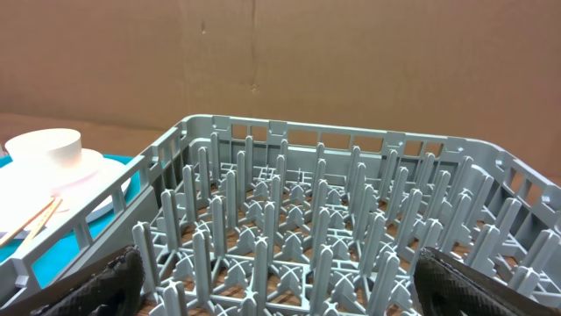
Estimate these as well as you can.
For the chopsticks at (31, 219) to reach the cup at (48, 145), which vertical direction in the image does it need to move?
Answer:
up
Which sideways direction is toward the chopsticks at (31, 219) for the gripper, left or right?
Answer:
left
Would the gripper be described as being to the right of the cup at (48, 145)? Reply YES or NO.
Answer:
YES
